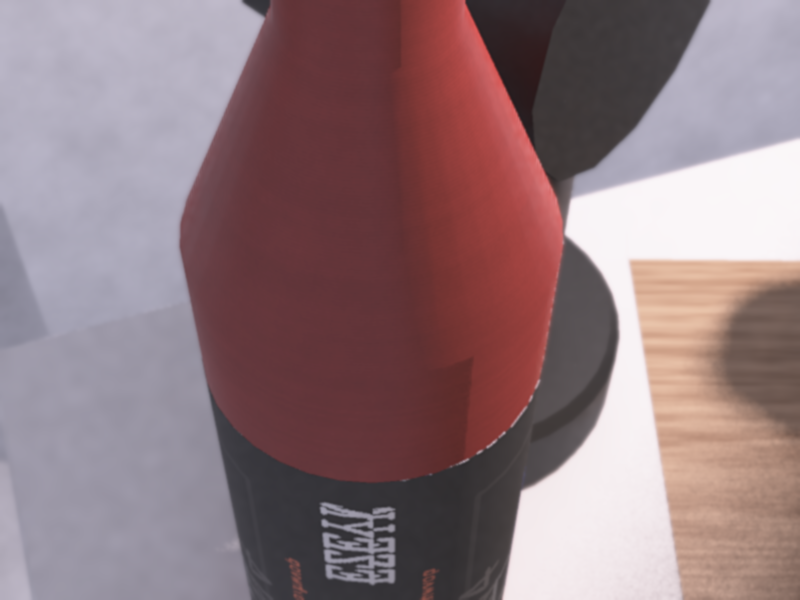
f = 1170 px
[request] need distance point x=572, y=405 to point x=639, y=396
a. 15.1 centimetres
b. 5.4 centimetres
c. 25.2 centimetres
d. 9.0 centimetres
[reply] b. 5.4 centimetres
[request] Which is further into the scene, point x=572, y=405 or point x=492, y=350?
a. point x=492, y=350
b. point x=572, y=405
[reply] b. point x=572, y=405
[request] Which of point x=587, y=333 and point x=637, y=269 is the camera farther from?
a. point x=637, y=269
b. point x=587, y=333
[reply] a. point x=637, y=269
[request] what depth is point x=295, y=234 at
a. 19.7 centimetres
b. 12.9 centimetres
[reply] a. 19.7 centimetres
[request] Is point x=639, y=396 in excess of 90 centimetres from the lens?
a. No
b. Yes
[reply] a. No
